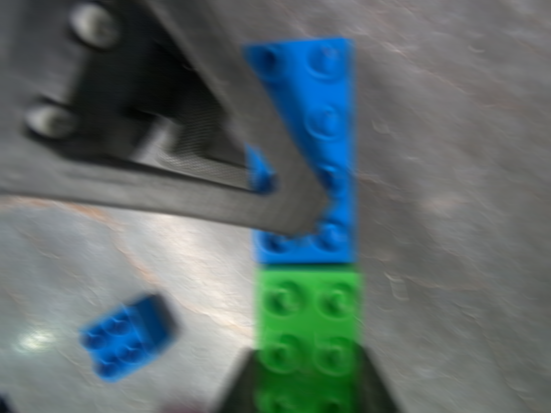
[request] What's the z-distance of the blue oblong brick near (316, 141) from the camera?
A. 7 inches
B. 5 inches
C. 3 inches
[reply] C. 3 inches
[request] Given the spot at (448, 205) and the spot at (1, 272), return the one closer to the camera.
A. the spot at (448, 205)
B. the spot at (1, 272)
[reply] A. the spot at (448, 205)
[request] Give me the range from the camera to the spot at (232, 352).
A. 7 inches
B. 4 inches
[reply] A. 7 inches
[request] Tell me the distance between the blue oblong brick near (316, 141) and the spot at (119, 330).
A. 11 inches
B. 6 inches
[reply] B. 6 inches
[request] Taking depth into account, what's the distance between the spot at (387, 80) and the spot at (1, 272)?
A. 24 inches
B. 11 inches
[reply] B. 11 inches
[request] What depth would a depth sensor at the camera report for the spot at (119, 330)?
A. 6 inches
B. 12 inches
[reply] A. 6 inches
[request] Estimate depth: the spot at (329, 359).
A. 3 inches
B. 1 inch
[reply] A. 3 inches
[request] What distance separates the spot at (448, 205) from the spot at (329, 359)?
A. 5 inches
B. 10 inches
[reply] A. 5 inches
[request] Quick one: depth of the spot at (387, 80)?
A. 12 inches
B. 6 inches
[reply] B. 6 inches
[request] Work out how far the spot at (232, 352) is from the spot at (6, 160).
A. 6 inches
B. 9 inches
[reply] A. 6 inches
